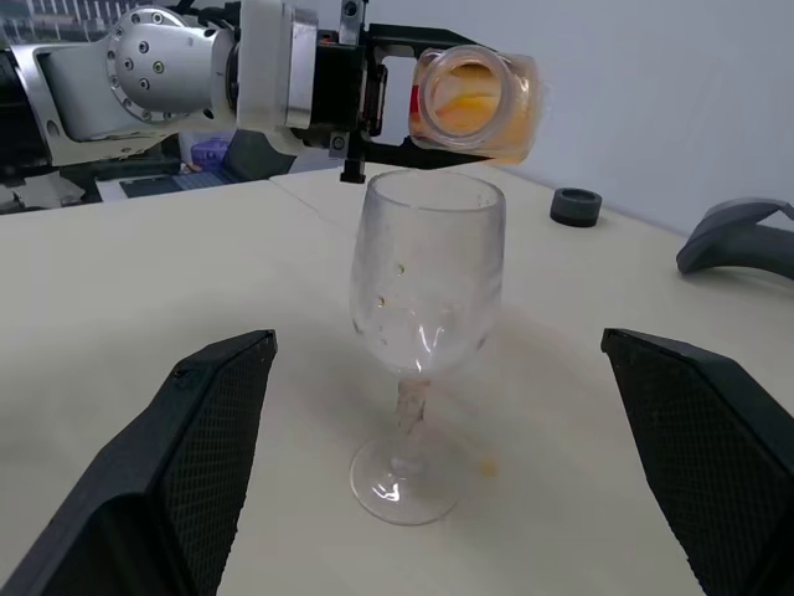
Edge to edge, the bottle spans 5.4 cm.
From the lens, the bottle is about 19.9 cm away.
